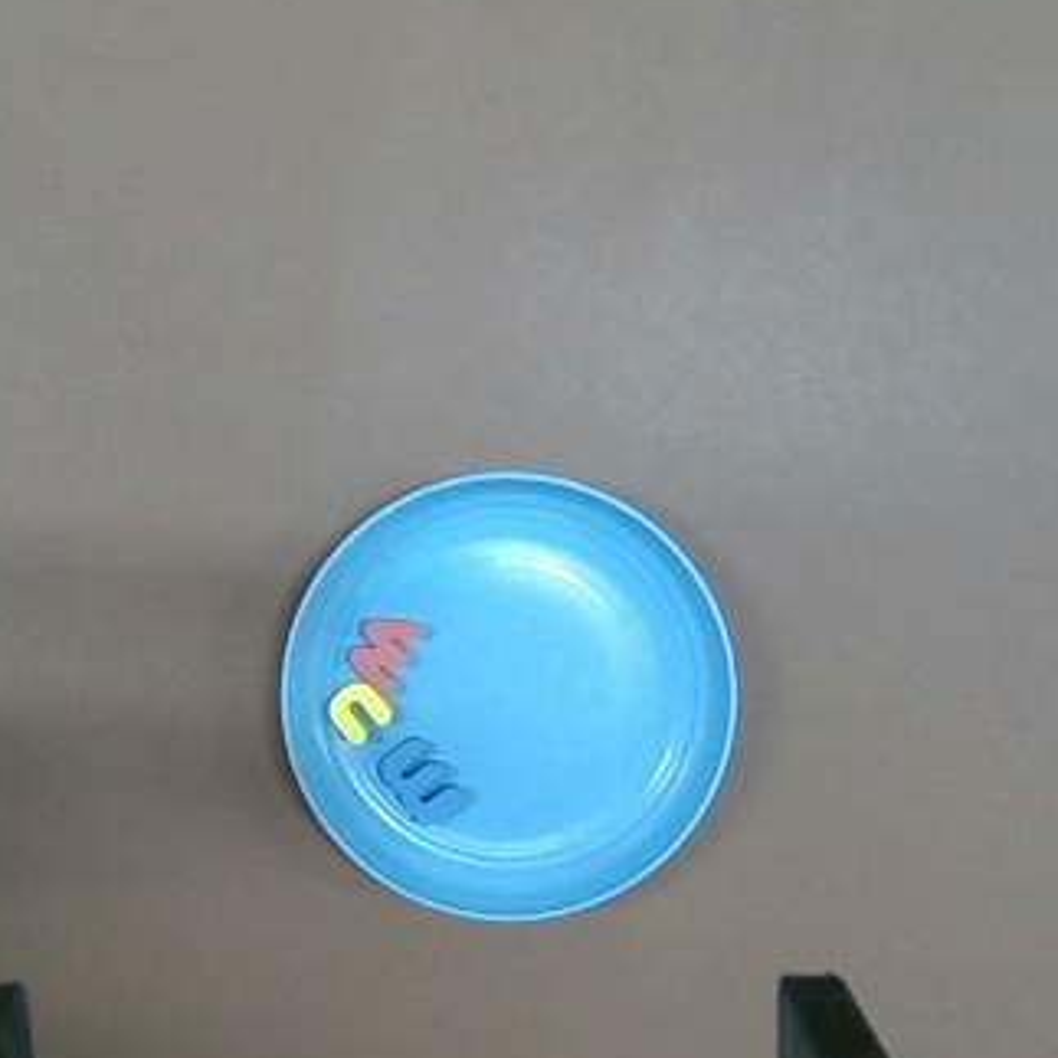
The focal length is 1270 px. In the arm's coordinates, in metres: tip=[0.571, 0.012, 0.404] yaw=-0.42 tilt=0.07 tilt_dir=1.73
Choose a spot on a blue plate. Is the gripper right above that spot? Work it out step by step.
Blue plate: pixel (509, 679)
Spot straight below the gripper: (492, 615)
Error right in the picture ≈ 0.007 m
Error up in the picture ≈ -0.029 m
Picture right, in the arm's axes = (cos(yaw), sin(yaw)) = (cos(-0.42), sin(-0.42)) = (0.913, -0.408)
Picture up, in the arm's axes = (-sin(yaw), cos(yaw)) = (0.408, 0.913)
Move = error right * picture right + error up * picture up = 0.007 * (0.913, -0.408) + (-0.029) * (0.408, 0.913) = (-0.005, -0.029) m
Target = tip + move = (0.571, 0.012) + (-0.005, -0.029) = (0.566, -0.017) m
Length of the move = sqrt((-0.005)^2 + (-0.029)^2) = 0.029 m
Lined up (within 0.02 m)? 0.029 >= 0.02, so no
